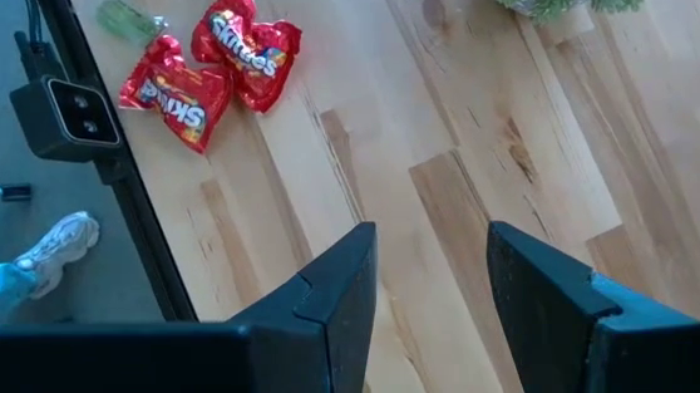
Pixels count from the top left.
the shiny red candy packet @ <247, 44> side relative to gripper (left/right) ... left
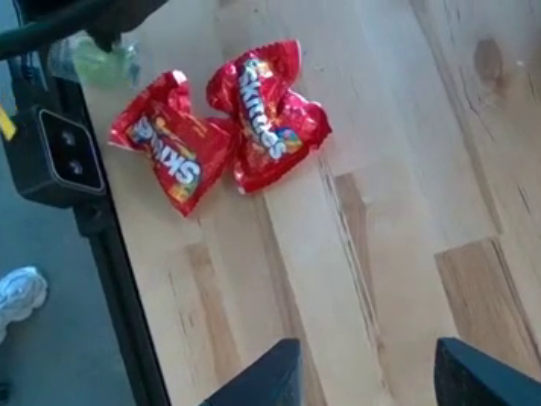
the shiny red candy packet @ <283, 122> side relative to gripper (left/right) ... left
